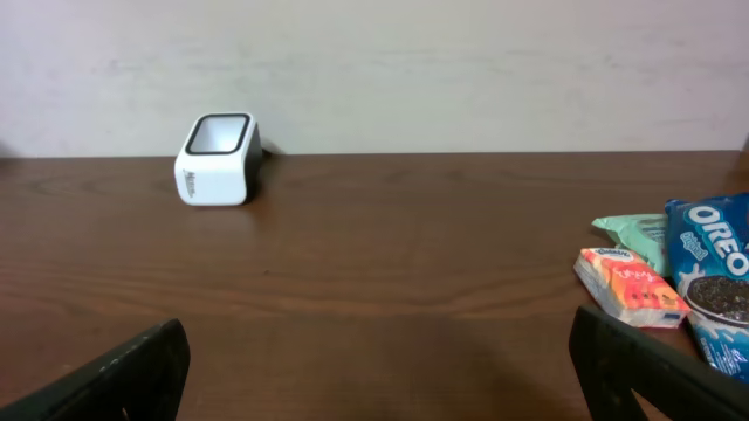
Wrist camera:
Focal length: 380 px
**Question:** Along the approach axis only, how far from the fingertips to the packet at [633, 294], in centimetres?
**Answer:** 17.2 centimetres

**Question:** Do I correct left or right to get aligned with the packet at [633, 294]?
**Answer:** right

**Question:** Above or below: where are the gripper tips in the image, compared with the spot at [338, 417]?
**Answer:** above

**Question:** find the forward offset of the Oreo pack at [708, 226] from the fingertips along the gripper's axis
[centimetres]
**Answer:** 22.7 centimetres

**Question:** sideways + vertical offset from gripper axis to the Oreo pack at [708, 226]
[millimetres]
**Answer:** right: 298 millimetres; down: 81 millimetres

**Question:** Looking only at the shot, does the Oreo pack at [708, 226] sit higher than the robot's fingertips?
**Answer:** yes

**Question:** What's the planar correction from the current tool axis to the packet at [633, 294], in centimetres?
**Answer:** right: 20.6 centimetres; down: 11.4 centimetres

